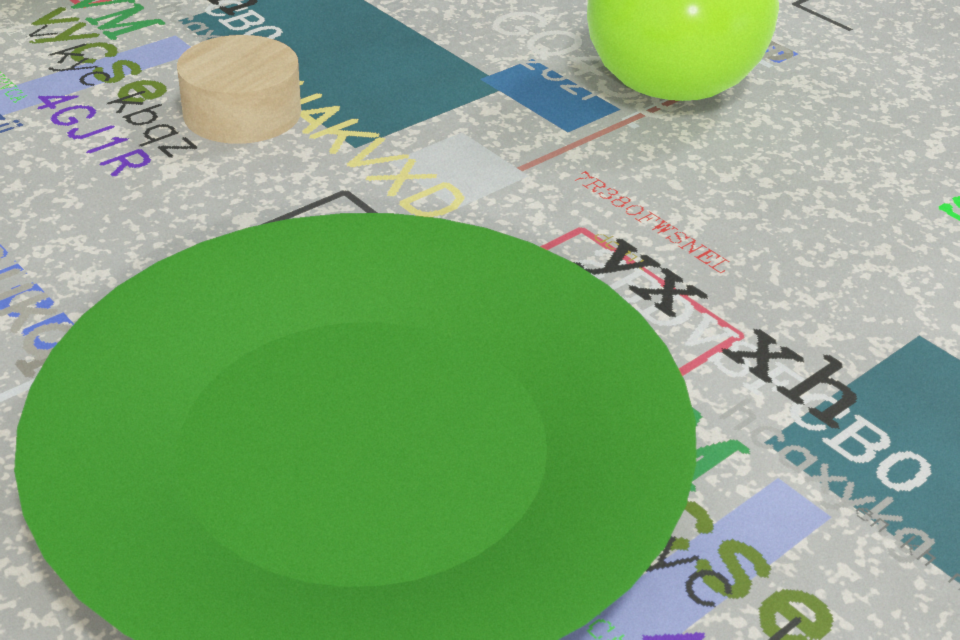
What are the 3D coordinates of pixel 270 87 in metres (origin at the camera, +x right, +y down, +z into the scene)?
(-0.073, -0.081, 0.438)

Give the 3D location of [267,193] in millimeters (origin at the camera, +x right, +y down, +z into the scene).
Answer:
(-71, -42, 424)

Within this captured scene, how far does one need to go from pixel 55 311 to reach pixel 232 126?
103 mm

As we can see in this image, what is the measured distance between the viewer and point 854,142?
0.46 m

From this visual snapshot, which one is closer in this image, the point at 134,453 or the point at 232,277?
the point at 134,453

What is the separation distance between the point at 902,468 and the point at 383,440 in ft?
0.45

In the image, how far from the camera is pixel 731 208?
1.405 feet

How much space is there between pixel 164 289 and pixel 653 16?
0.20m

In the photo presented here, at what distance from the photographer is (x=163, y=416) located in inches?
13.07

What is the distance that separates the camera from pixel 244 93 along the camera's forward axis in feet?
1.43

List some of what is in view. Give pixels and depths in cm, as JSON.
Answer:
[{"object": "plate", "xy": [356, 439], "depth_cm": 33.2}]

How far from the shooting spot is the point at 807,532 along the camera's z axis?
318 mm

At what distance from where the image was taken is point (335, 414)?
1.110 feet

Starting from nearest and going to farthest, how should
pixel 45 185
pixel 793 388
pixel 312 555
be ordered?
pixel 312 555 < pixel 793 388 < pixel 45 185

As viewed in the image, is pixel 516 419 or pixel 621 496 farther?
pixel 516 419

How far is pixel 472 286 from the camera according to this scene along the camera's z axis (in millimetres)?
372

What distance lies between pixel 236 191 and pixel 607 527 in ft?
0.63

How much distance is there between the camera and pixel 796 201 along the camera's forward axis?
433 millimetres
